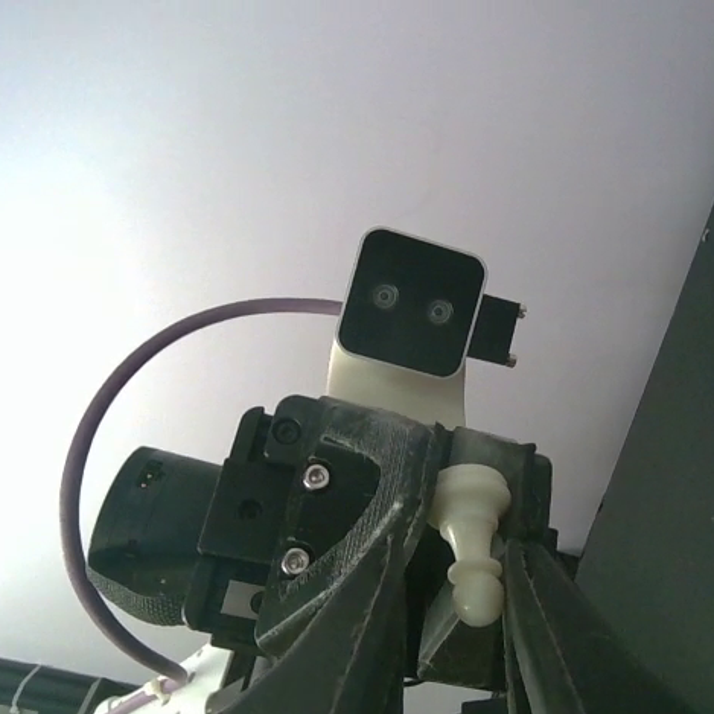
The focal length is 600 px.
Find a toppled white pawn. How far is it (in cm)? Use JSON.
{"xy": [471, 501], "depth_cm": 9.6}
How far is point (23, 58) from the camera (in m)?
0.57
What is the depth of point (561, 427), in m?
0.69
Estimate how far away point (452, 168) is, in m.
0.63
